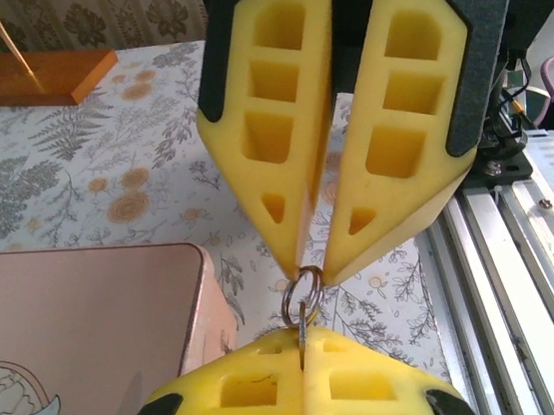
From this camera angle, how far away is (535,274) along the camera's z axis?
0.270m

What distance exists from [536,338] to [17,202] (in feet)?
1.539

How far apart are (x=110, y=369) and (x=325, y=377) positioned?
5.74 inches

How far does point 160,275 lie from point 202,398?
0.154 meters

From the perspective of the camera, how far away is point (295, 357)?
0.076 meters

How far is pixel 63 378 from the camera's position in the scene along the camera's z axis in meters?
0.180

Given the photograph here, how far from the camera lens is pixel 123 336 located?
0.621 ft

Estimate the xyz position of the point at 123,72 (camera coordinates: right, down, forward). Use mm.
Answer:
(-220, -194, 567)

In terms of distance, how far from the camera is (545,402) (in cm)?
21.6

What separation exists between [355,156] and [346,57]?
5.5cm

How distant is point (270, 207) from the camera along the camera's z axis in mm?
84

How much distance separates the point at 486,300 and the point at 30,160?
480 mm

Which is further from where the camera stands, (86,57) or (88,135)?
(86,57)

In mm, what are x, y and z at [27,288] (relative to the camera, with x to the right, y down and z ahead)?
(-136, 44, 217)

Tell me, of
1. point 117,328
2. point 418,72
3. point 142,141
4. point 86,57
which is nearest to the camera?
point 418,72

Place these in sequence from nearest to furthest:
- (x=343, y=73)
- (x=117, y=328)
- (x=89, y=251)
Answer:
(x=343, y=73) → (x=117, y=328) → (x=89, y=251)

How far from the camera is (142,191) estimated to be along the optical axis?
0.388m

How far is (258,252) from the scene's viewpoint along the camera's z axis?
31.7cm

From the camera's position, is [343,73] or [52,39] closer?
[343,73]

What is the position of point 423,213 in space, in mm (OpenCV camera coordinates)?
(31, 1, 80)

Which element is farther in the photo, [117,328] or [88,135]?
[88,135]

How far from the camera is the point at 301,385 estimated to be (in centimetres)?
6.6

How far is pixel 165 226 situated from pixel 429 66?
1.006ft
